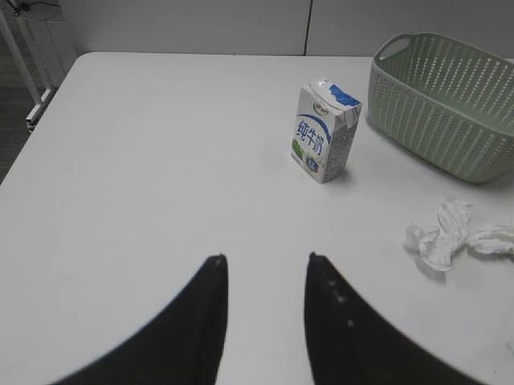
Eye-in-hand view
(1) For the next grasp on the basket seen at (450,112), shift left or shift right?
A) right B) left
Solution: A) right
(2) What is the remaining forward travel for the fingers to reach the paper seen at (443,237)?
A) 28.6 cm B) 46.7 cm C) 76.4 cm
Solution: A) 28.6 cm
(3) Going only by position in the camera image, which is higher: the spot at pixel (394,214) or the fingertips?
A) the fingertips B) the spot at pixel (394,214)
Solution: B) the spot at pixel (394,214)
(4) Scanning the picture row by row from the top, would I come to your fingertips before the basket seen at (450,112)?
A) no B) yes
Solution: A) no
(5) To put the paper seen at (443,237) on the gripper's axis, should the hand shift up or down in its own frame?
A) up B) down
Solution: B) down
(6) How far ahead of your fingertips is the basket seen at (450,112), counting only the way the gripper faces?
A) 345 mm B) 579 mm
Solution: A) 345 mm
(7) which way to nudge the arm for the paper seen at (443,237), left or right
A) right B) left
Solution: A) right
